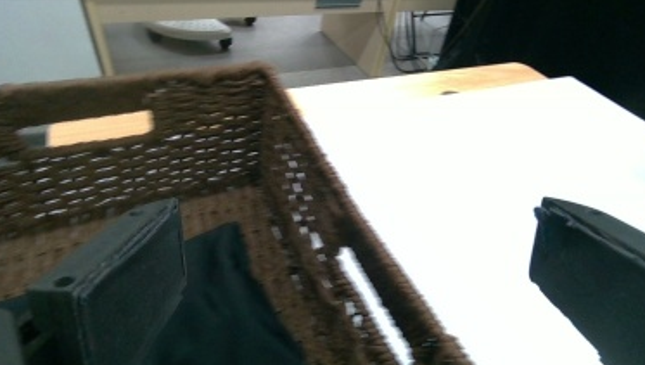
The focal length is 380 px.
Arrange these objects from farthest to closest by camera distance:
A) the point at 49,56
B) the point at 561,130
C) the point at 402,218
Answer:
the point at 49,56, the point at 561,130, the point at 402,218

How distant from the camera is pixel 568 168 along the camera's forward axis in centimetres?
46.5

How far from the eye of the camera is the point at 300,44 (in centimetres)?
204.8

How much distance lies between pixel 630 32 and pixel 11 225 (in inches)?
56.40

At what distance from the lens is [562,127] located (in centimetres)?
54.1

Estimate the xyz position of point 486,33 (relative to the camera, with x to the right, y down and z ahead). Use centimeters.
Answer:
(64.0, -57.9, 147.4)

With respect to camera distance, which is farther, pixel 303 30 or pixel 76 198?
pixel 303 30

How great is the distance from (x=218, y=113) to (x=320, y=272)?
14.9 cm

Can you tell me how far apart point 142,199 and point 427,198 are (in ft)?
0.890

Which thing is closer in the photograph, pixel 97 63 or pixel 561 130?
pixel 561 130

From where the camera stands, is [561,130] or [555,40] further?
[555,40]

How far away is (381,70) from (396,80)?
1.352 metres

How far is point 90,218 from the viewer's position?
301 mm

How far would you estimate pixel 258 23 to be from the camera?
2.165 meters

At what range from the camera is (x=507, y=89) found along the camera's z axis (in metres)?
0.605

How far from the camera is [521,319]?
0.298 m

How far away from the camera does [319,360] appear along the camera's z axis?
245mm

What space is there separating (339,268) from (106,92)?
0.628ft

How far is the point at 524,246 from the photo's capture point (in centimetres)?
35.8

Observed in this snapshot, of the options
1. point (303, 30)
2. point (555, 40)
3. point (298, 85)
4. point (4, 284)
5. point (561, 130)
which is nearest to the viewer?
point (4, 284)

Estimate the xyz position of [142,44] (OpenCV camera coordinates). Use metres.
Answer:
(-0.858, -0.660, 1.787)

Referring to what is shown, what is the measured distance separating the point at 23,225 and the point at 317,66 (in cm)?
173.6

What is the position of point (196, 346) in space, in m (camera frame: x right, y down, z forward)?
(-0.082, 0.107, 0.240)
